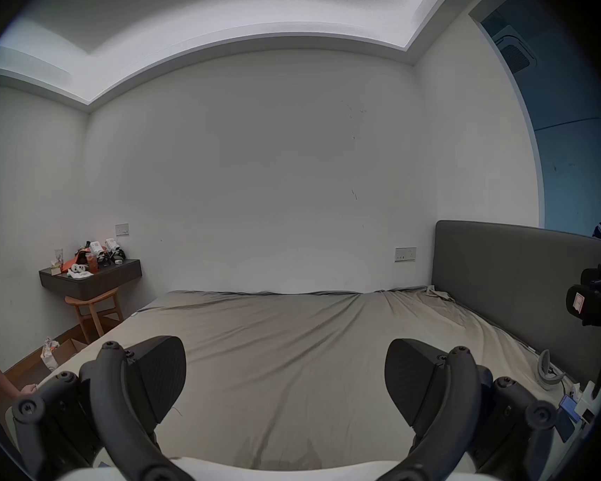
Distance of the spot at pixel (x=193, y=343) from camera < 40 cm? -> No
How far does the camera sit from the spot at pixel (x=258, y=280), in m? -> 1.273
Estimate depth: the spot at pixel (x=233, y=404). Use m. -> 0.410
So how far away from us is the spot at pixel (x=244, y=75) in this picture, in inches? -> 42.5
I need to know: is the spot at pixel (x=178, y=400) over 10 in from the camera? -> Yes
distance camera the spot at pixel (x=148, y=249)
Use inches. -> 47.8
